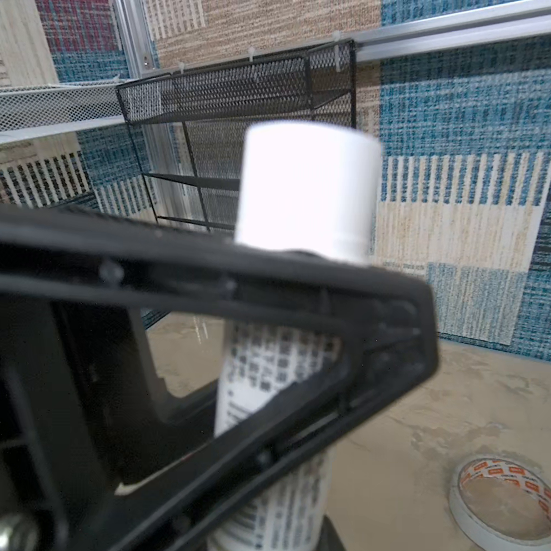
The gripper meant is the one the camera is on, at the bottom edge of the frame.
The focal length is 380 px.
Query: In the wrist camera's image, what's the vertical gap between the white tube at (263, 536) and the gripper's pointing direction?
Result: 0.9 inches up
